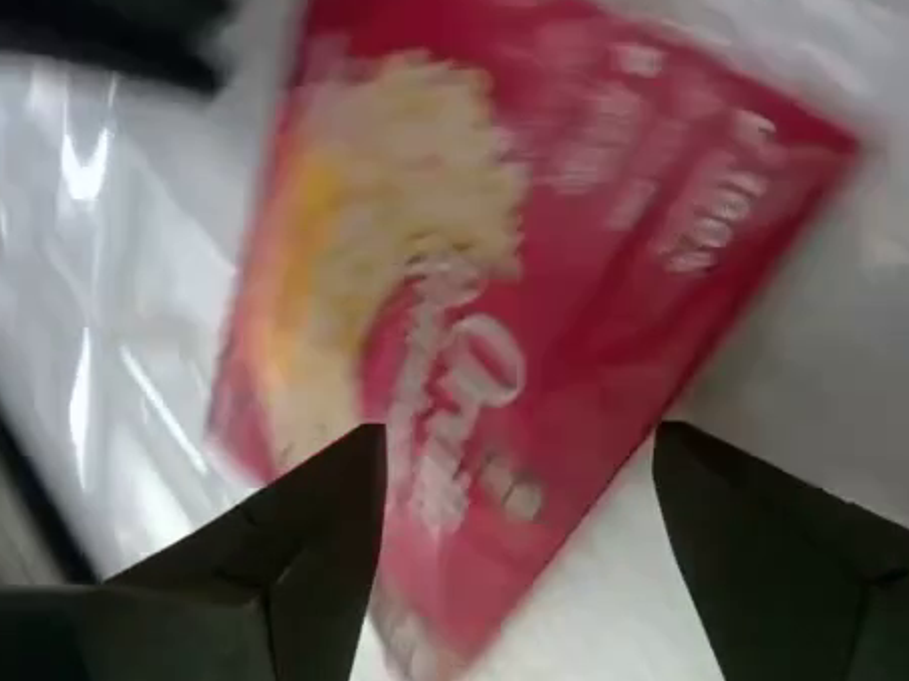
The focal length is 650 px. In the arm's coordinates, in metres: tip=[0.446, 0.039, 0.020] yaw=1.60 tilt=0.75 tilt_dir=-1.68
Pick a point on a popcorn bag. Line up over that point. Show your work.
Popcorn bag: pixel (489, 318)
Where the gripper would land: (562, 441)
Error right in the image ≈ -0.014 m
Error up in the image ≈ 0.020 m
Image right, in the arm's axes = (cos(yaw), sin(yaw)) = (cos(1.60), sin(1.60)) = (-0.029, 1.000)
Image up, in the arm's axes = (-sin(yaw), cos(yaw)) = (-1.000, -0.029)
Move = error right × image right + error up × image up = -0.014 × (-0.029, 1.000) + 0.020 × (-1.000, -0.029) = (-0.020, -0.015) m
Target = tip + move = (0.446, 0.039) + (-0.020, -0.015) = (0.426, 0.024) m
Distance to move = √((-0.020)² + (-0.015)²) = 0.025 m
Lined up before the move (within 0.02 m)? 0.025 ≥ 0.02, so no
